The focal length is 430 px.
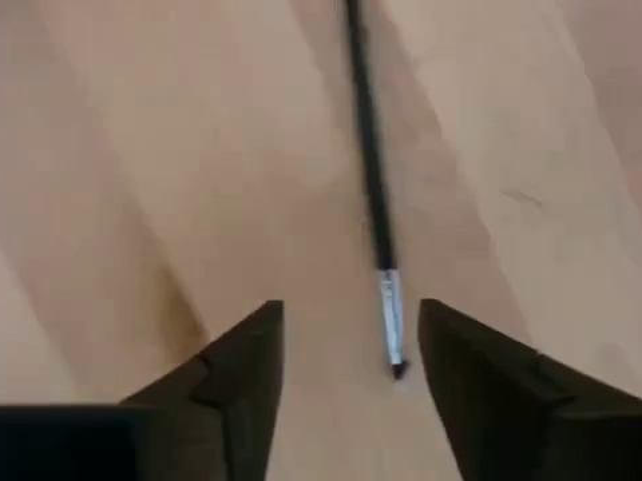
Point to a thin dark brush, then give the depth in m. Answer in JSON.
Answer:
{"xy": [367, 159], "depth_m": 0.138}

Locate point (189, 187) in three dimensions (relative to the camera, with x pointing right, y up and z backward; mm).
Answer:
(-42, 17, -136)

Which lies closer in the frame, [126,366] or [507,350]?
[507,350]

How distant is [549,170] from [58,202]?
157 millimetres

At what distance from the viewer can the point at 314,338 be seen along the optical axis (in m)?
0.142

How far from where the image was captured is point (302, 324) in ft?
0.465

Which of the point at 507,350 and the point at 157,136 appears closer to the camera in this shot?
the point at 507,350

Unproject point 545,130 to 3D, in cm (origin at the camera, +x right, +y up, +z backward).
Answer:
(7.2, 3.5, -14.1)

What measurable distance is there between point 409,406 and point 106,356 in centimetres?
10.2

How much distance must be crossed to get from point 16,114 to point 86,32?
0.033 m

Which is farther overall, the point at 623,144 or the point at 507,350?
the point at 623,144

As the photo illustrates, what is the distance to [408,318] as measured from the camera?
0.144m

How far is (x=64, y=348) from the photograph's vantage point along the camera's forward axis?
13.8 centimetres

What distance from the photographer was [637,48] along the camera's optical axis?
0.141 metres

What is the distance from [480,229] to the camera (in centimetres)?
14.3

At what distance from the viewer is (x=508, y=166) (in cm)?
14.2

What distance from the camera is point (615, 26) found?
0.459 ft
